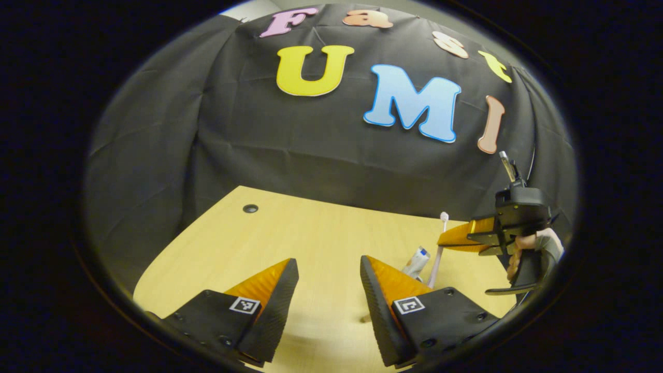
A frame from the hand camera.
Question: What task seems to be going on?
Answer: Handling a toothbrush and a tube

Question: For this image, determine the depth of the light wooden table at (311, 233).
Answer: Maybe 18.5 in.

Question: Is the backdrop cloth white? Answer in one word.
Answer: No

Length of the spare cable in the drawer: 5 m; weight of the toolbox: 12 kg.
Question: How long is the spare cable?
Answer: The spare cable is 5 m long.

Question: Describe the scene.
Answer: A fisheye view shows two black and orange gripper jaws over a light wooden table. On the right, a hand-held gripper is near a thin white stick and a small tube. Behind the table, a black cloth backdrop carries large colourful letters.

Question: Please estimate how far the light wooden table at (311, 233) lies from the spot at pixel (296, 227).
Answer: Roughly 2.2 in.

